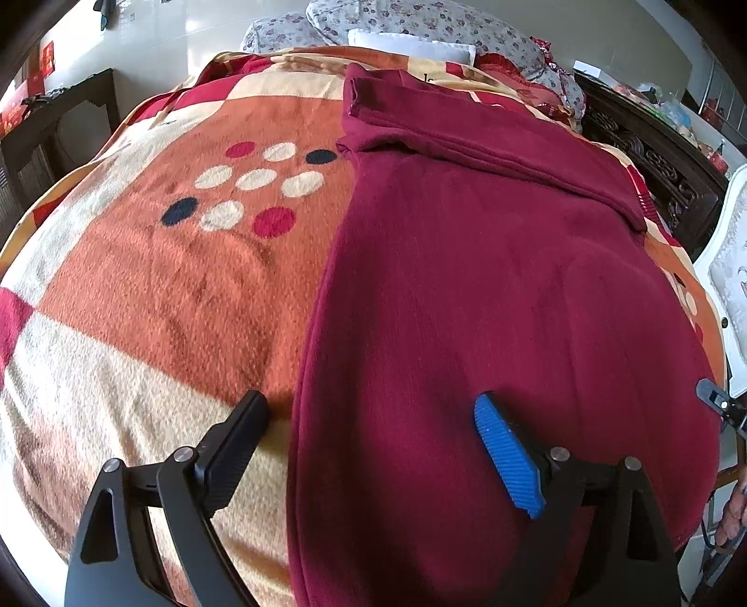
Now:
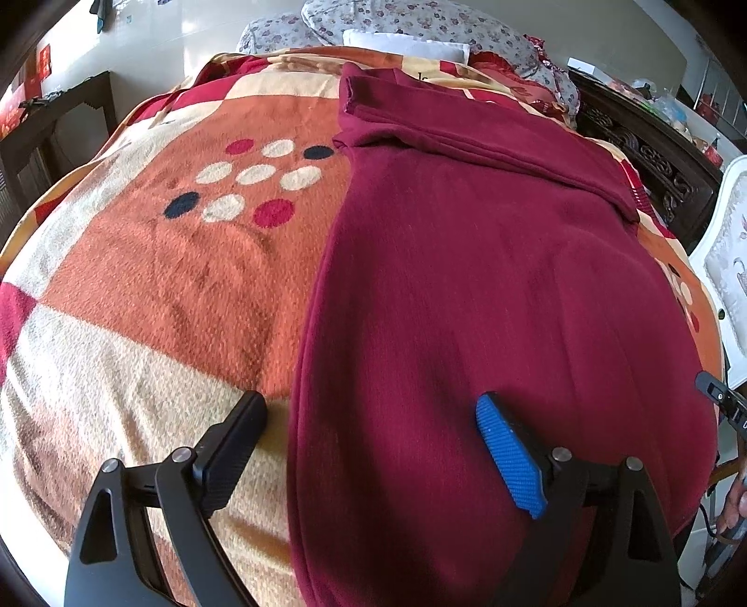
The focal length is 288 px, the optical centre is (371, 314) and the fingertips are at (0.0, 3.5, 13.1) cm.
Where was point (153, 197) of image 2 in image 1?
[151, 202]
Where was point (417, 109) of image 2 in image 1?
[422, 111]
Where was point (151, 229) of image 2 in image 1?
[148, 237]
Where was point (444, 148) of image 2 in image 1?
[450, 154]
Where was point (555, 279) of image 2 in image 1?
[561, 289]
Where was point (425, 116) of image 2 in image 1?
[430, 120]
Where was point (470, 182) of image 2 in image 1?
[477, 190]
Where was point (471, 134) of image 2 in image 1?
[478, 139]
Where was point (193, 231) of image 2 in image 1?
[191, 240]
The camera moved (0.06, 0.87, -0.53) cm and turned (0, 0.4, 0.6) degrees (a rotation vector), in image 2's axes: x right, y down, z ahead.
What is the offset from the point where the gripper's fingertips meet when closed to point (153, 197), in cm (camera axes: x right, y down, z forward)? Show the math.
In image 1: (151, 202)
Lens distortion: too large to triangulate
Estimated depth: about 17.3 cm
Right of the camera: about -18.1 cm
Down from the camera: about -9.7 cm
Offset = (right, down, depth) - fingertips = (-18.1, -9.7, 17.3) - (0.0, 3.5, 13.1) = (-18.1, -13.2, 4.2) cm
Between the fingers? no
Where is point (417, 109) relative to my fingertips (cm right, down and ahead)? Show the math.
In image 1: (422, 111)
Lens distortion: too large to triangulate
Estimated depth: about 23.4 cm
Right of the camera: about 4.6 cm
Down from the camera: about -20.8 cm
Offset = (right, down, depth) - fingertips = (4.6, -20.8, 23.4) - (0.0, 3.5, 13.1) = (4.6, -24.3, 10.3) cm
Between the fingers? no
